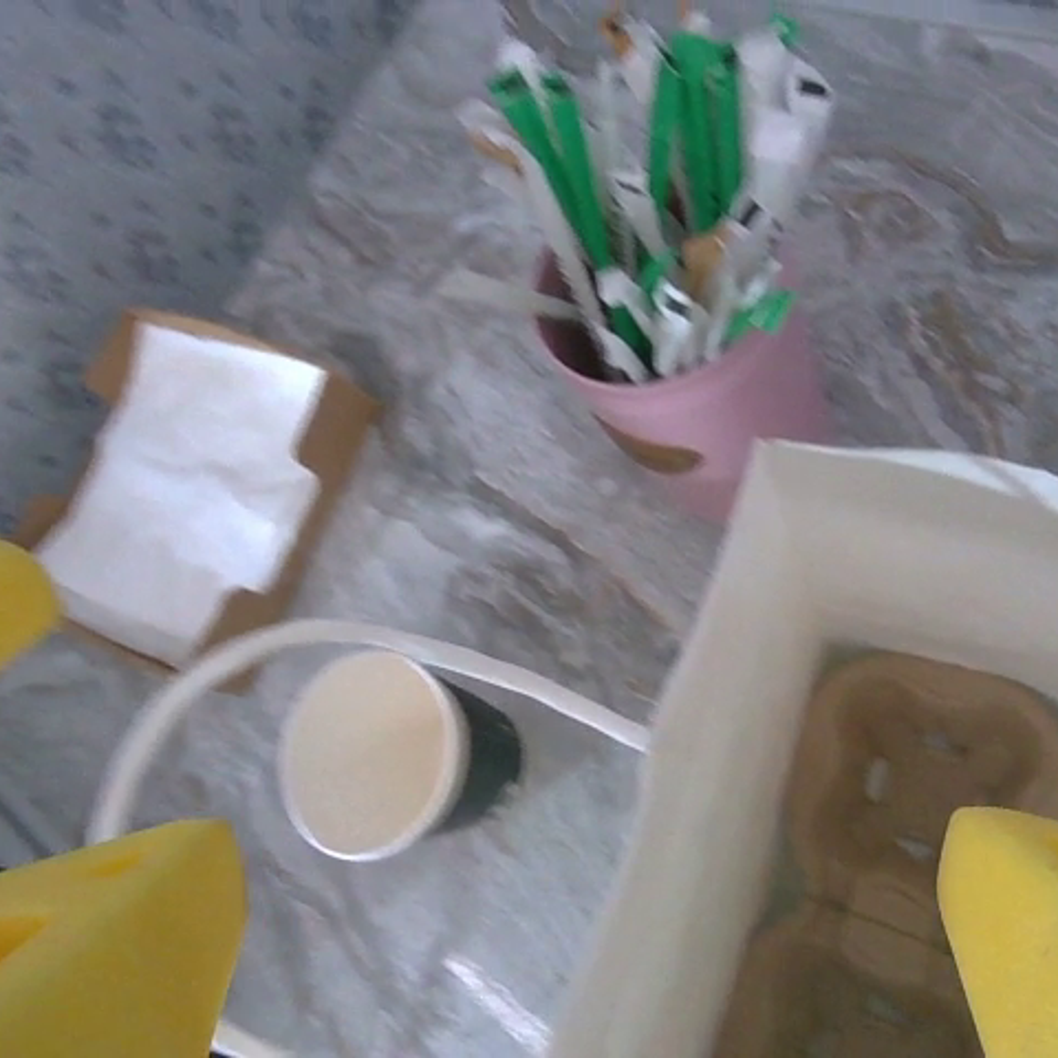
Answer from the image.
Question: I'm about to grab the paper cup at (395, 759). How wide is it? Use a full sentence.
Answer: The paper cup at (395, 759) measures 9.9 cm across.

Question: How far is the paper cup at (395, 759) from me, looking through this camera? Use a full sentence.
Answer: From where the picture was taken, the paper cup at (395, 759) is about 36.7 cm away.

